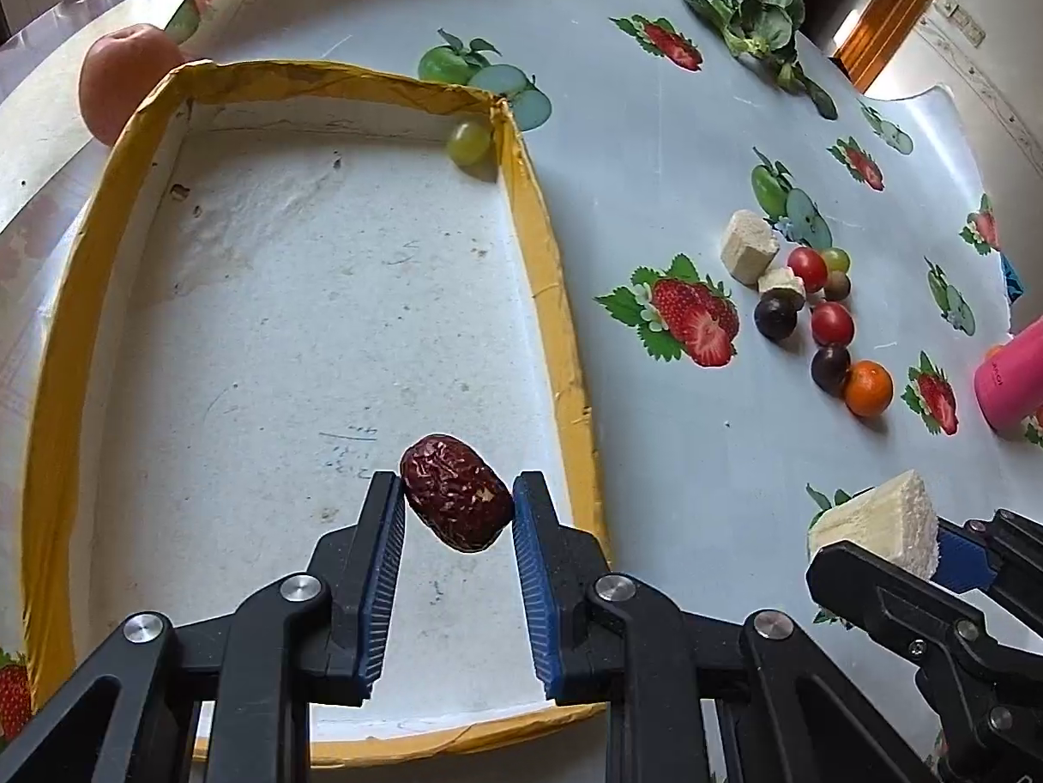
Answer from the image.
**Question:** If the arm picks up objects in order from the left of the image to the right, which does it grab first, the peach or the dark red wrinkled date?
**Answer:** The peach

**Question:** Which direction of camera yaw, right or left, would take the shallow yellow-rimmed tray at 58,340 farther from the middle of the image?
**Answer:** Right

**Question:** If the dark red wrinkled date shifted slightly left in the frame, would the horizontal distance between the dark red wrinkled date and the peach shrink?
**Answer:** Yes

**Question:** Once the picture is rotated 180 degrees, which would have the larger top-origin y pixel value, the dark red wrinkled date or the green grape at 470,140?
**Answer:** The green grape

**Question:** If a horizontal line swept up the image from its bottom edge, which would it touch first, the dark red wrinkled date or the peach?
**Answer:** The dark red wrinkled date

